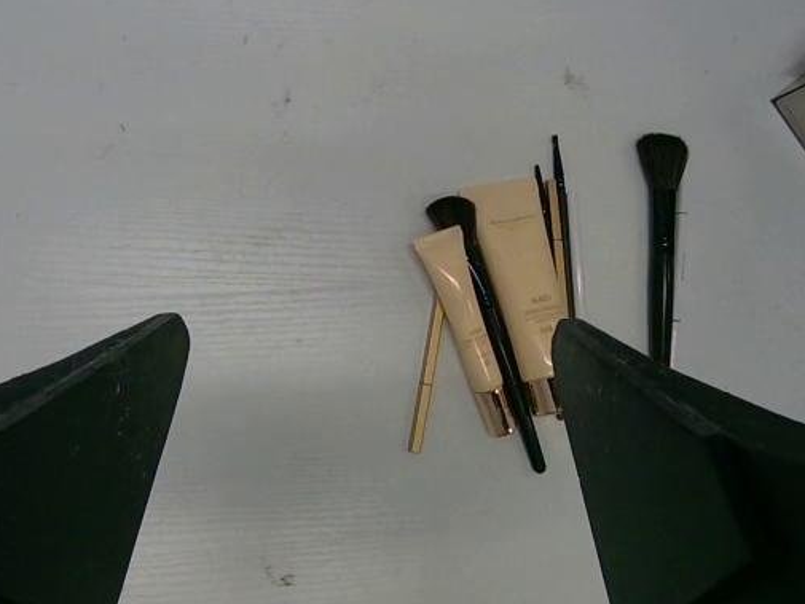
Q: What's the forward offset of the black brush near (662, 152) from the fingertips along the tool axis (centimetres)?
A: 24 cm
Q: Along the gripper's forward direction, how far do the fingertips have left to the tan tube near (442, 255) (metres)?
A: 0.15 m
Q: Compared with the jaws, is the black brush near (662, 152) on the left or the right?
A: right
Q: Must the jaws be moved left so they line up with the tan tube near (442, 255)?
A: no
